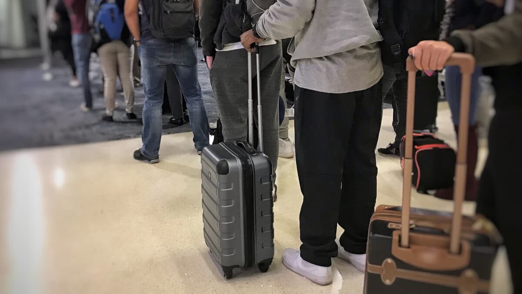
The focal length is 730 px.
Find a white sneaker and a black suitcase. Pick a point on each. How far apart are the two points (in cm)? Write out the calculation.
White sneaker: pixel (307, 268), depth ~ 304.7 cm
Black suitcase: pixel (431, 231), depth ~ 215.0 cm
Gap in the image plane ~ 39.9 cm
Depth gap = 304.7 - 215.0 = 89.7 cm
Distance = sqrt(gap in the image plane**2 + depth gap**2) = sqrt(39.9**2 + 89.7**2) = 98.2 cm
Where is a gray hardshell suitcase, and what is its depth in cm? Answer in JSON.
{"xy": [238, 199], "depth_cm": 295.5}
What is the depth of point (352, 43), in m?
2.629
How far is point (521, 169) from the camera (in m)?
1.928
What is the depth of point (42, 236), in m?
2.679
